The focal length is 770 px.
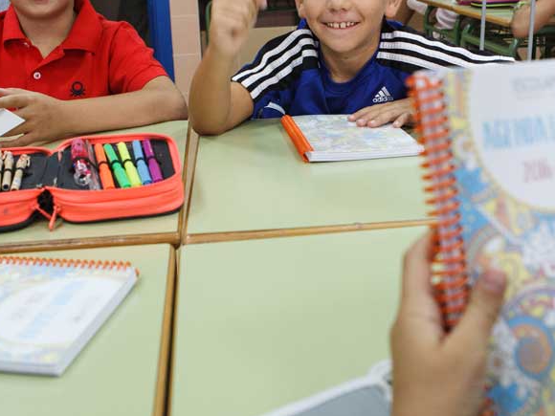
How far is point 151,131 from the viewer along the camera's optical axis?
1.58m

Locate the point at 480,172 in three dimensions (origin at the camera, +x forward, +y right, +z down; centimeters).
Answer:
(50, 13, -2)

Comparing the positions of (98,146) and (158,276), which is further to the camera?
(98,146)

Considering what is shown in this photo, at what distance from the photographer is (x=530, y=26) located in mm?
3097

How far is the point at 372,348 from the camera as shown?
699 millimetres

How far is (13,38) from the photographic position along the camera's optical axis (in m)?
1.75

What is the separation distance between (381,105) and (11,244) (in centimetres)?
77

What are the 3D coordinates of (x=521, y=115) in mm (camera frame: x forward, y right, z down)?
(502, 162, -62)

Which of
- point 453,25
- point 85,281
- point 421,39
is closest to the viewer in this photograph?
point 85,281

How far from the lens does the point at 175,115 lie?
5.49 ft

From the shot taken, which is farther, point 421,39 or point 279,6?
point 279,6

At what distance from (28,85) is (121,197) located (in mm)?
859

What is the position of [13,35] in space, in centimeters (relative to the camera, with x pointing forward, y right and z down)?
(175, -59, -39)

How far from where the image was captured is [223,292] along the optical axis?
826mm

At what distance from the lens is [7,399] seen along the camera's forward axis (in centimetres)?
65

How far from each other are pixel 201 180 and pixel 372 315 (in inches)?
21.4

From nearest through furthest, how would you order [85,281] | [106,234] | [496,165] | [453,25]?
[496,165], [85,281], [106,234], [453,25]

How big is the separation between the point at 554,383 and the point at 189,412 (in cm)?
28

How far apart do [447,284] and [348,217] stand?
528 millimetres

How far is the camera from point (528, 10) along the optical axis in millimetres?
3272

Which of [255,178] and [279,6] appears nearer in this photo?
[255,178]

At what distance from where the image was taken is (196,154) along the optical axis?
1407 millimetres

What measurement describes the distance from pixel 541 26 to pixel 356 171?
2.45 meters
